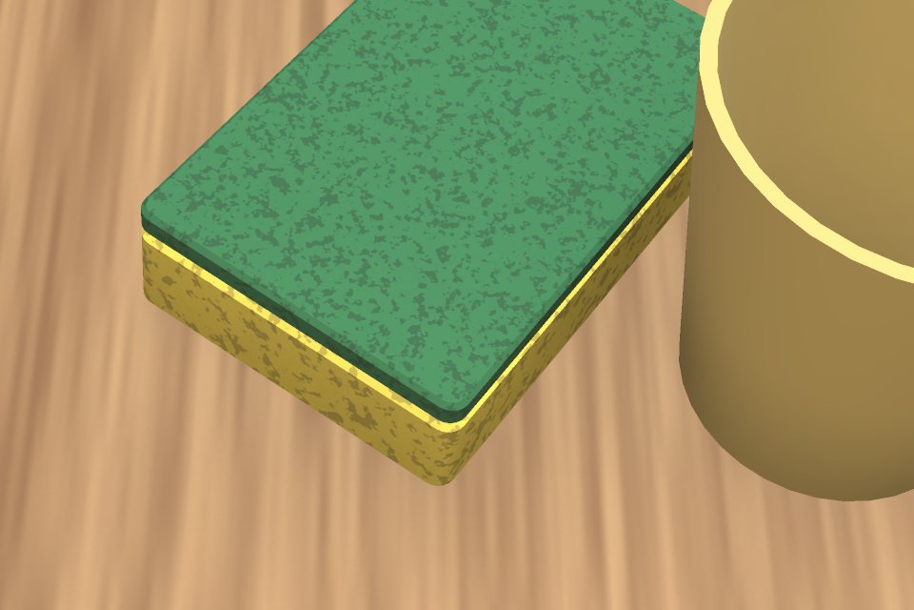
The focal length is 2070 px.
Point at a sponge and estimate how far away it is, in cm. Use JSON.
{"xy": [430, 207], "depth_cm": 38.3}
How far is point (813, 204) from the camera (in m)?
0.409
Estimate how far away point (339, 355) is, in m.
0.368
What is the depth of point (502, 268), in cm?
37.7
